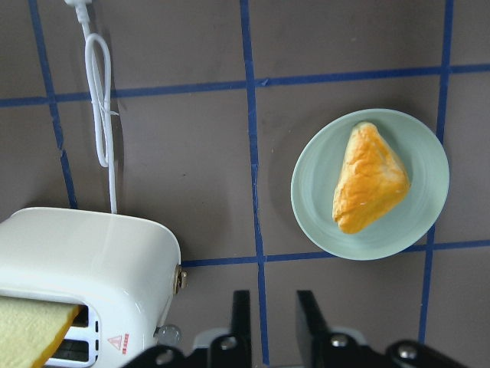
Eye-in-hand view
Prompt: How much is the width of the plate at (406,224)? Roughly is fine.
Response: roughly 20 centimeters

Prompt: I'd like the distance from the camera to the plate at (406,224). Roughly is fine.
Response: About 47 centimeters from the camera.

